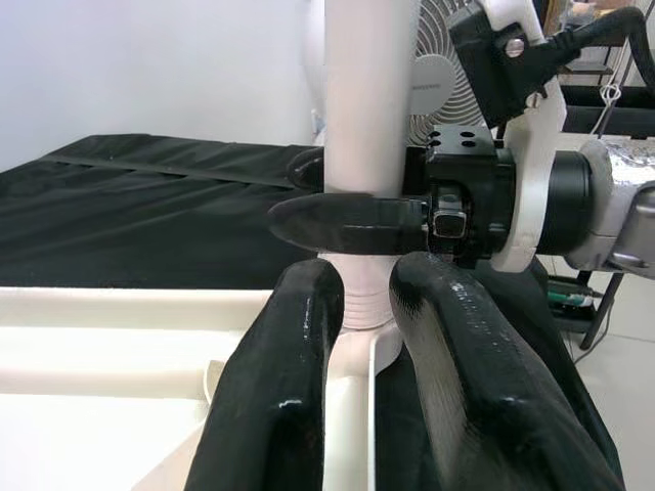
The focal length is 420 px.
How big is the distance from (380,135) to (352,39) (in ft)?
0.11

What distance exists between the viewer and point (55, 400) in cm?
22.8

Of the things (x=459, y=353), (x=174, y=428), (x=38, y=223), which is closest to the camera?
(x=459, y=353)

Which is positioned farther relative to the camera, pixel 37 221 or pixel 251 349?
pixel 37 221

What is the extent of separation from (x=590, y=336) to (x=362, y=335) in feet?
3.01

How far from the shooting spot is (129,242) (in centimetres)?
38.4

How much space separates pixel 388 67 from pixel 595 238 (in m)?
0.11

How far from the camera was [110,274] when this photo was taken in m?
0.34

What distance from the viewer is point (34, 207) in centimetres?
45.3

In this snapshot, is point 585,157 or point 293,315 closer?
point 293,315

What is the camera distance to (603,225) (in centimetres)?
16.1

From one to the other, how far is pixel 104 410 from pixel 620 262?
255 millimetres

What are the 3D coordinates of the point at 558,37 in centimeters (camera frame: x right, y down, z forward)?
(7.6, -7.0, 13.7)

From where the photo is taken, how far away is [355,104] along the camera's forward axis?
153 millimetres

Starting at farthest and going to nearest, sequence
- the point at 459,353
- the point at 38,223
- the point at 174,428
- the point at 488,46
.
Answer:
the point at 38,223, the point at 174,428, the point at 488,46, the point at 459,353

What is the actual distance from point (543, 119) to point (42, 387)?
0.911 feet

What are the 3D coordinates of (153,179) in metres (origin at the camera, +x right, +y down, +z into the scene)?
(-0.215, -0.084, 0.514)

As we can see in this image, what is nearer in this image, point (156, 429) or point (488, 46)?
point (488, 46)

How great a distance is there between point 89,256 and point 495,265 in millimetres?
338

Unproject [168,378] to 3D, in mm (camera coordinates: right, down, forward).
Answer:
(-89, 73, 233)

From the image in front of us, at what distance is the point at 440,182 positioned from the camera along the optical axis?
16.4cm

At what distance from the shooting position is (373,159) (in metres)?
0.16

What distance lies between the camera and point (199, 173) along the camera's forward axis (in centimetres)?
52.6
